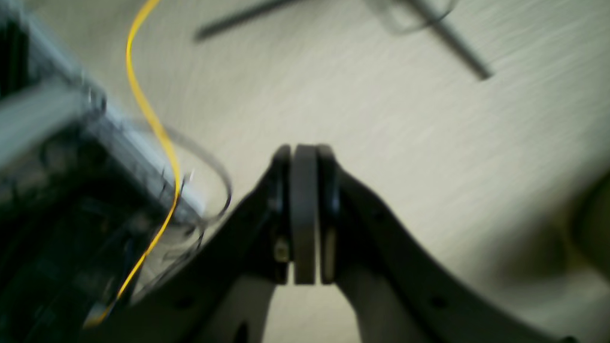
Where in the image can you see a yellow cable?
(156,126)

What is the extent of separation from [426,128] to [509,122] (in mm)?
88

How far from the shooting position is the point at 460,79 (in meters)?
0.29

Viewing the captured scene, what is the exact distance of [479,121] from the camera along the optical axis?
0.31 meters

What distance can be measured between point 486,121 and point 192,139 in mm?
272

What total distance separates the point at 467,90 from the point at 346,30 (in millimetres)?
126

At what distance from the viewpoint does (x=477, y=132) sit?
0.32 metres

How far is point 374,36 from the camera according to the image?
26.6cm

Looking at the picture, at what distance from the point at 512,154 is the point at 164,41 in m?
0.34

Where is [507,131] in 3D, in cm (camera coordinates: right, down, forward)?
(20.3, -3.9, 32.4)

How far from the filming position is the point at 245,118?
0.907 feet

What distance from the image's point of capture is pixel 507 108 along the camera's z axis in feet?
1.02

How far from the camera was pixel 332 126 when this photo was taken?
291 millimetres

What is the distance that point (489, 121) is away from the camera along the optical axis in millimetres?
315

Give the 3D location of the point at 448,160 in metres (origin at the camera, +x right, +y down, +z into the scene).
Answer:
(0.144, -0.011, 0.326)
